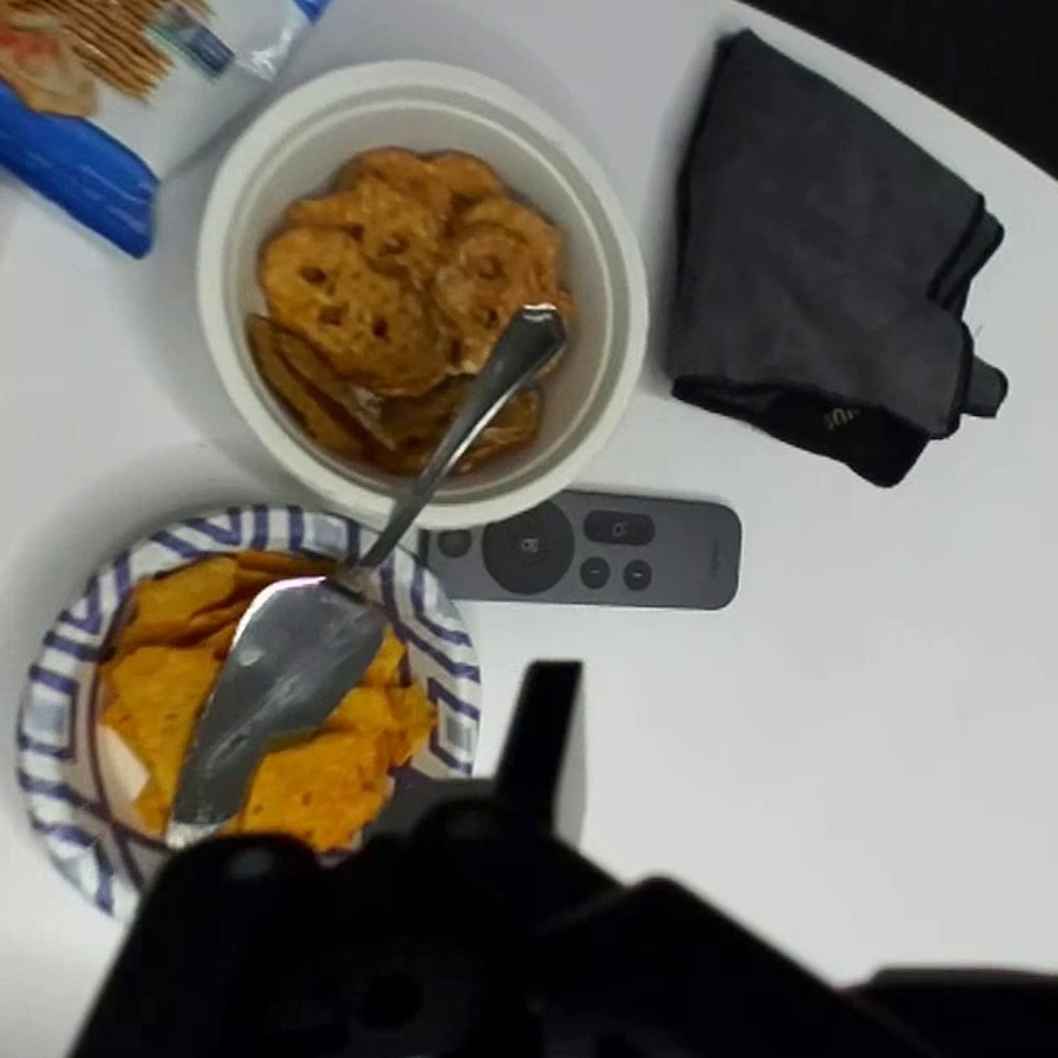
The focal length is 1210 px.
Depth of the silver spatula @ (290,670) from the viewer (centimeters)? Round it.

42

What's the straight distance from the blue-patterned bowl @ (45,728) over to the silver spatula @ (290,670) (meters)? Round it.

0.08

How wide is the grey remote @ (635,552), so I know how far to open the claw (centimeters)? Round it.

5

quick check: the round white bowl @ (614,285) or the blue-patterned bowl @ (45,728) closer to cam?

blue-patterned bowl

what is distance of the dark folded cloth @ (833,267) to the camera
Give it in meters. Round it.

0.51

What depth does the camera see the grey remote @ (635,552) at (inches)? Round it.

20

